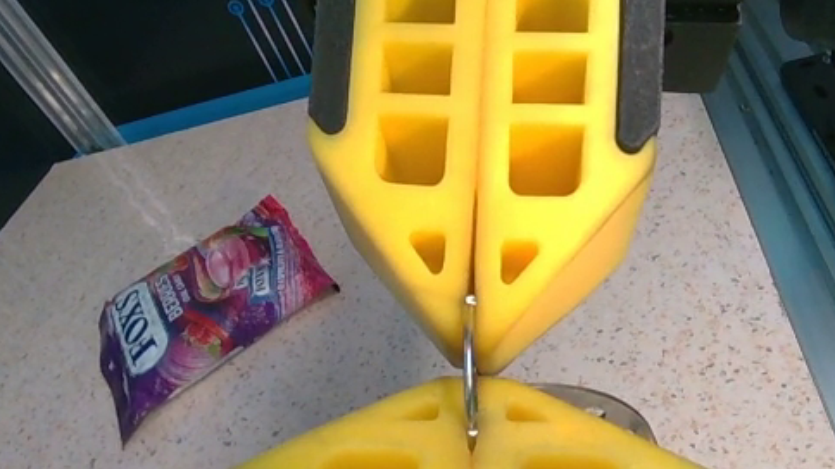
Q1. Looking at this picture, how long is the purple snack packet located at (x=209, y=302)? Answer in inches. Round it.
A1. 6 in.

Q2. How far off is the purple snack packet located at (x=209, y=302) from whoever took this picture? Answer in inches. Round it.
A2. 18 in.

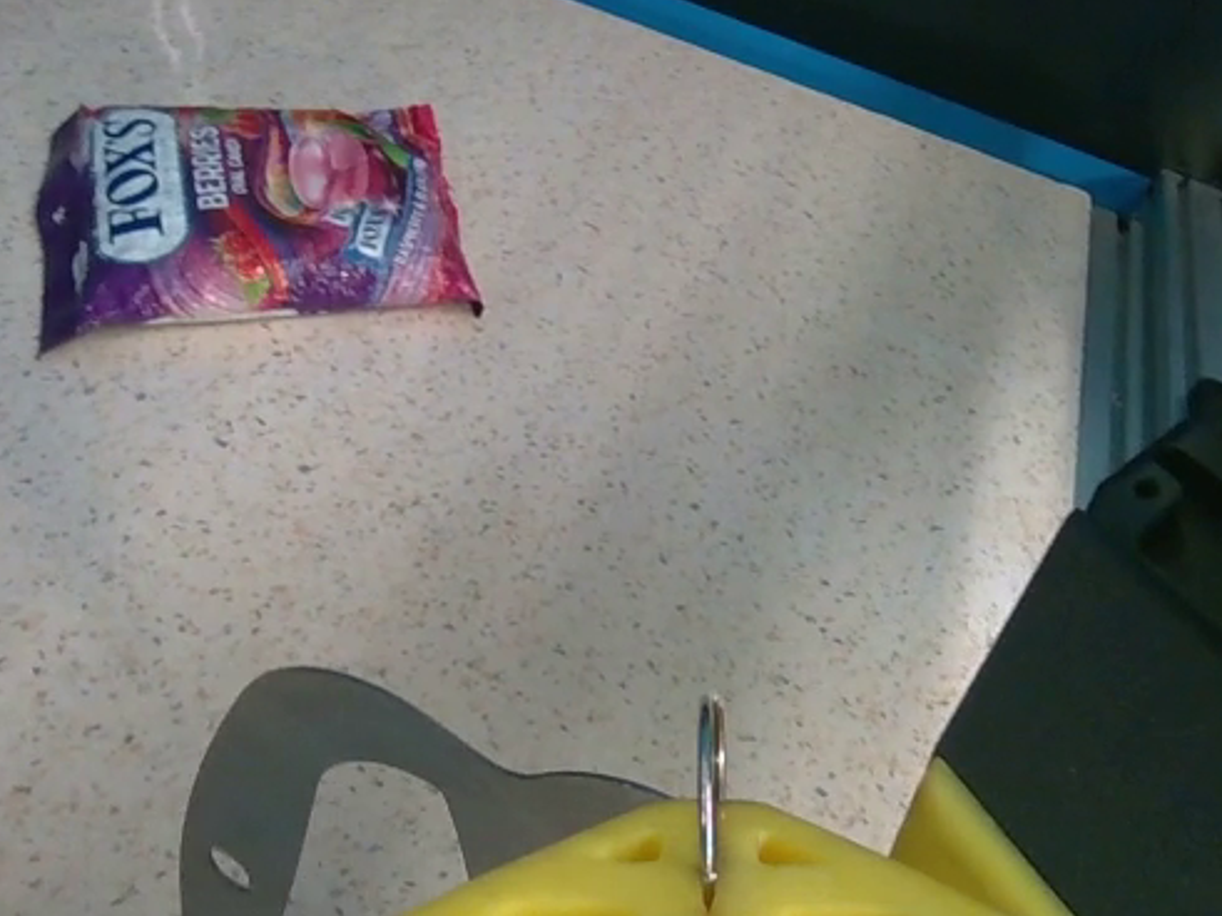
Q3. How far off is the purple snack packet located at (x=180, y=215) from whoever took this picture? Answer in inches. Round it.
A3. 15 in.

